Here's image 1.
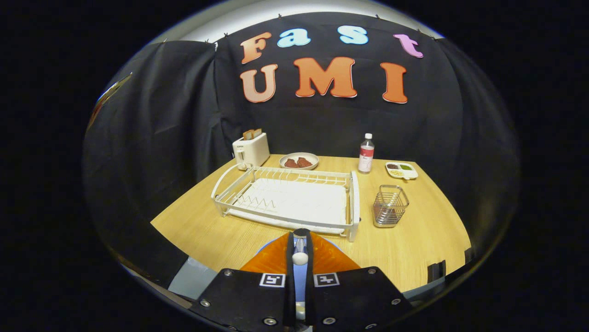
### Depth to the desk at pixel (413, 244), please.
249 mm

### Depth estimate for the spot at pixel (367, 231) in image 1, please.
329 mm

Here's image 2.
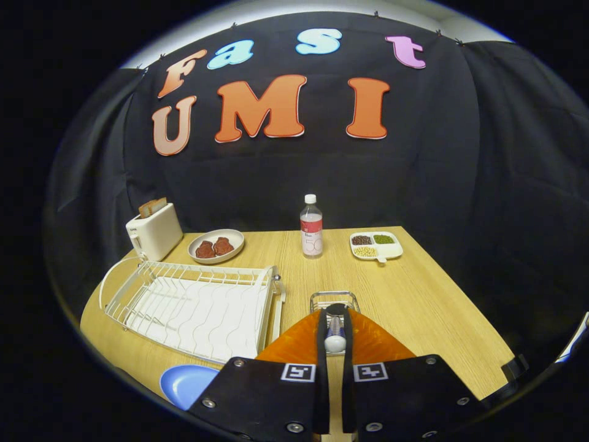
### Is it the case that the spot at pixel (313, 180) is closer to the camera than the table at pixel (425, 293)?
no

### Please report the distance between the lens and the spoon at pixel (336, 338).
92 mm

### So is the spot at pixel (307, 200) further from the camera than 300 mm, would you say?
yes

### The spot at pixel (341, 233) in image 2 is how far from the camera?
675 mm

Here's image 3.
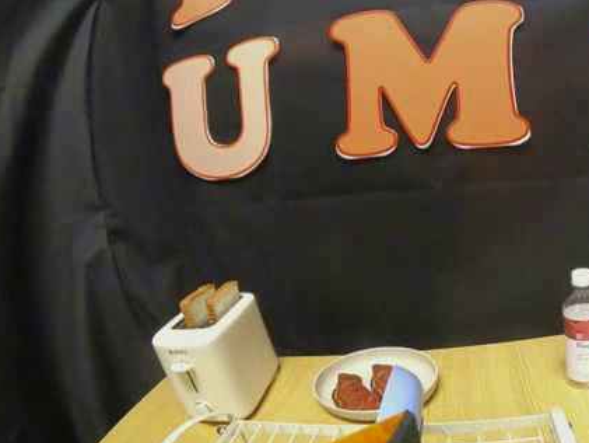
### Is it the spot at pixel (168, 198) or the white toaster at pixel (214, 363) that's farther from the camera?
the spot at pixel (168, 198)

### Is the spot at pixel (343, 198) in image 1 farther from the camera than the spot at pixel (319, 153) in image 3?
no

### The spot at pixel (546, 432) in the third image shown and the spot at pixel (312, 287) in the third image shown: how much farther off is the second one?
477 mm

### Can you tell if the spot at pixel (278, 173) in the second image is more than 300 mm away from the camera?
yes

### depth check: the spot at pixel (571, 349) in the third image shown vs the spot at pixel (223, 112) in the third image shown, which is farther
the spot at pixel (223, 112) in the third image shown

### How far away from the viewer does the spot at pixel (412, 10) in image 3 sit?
709 mm

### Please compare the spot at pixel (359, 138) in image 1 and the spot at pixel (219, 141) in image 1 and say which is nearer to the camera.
the spot at pixel (359, 138) in image 1

